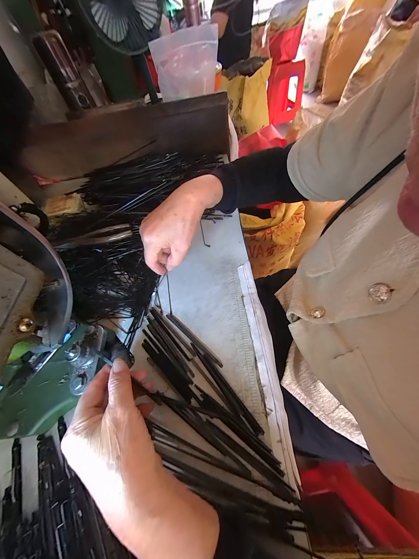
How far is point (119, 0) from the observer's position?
1.248ft

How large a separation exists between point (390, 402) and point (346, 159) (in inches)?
9.21

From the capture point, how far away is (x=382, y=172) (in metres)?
0.187

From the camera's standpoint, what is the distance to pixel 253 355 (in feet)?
0.800

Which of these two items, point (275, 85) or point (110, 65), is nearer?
point (110, 65)

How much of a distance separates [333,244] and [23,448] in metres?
0.431

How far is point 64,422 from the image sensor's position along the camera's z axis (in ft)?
0.772

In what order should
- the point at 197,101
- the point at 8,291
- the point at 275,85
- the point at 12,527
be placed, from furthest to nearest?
the point at 275,85
the point at 197,101
the point at 12,527
the point at 8,291

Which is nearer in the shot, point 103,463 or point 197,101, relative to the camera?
point 103,463

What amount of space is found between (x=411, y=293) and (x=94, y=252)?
412mm

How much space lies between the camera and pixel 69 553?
6.84 inches

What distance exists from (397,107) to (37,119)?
2.628 feet

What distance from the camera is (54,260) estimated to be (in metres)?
0.198

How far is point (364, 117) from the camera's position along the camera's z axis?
18.2 centimetres

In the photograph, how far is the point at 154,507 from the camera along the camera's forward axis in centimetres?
12.8

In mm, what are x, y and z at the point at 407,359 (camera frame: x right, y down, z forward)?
(154, 62, 150)

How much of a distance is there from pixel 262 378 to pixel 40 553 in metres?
0.258

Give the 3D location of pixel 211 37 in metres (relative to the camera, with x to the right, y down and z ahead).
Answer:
(0.004, -0.509, 0.404)

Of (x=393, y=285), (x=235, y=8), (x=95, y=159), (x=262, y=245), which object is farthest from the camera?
(x=235, y=8)

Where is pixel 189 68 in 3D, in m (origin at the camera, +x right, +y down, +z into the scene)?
(-0.045, -0.484, 0.440)

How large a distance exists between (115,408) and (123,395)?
0.49 inches

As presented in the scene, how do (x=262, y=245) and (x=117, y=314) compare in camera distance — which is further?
(x=262, y=245)

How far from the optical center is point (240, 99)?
1192mm
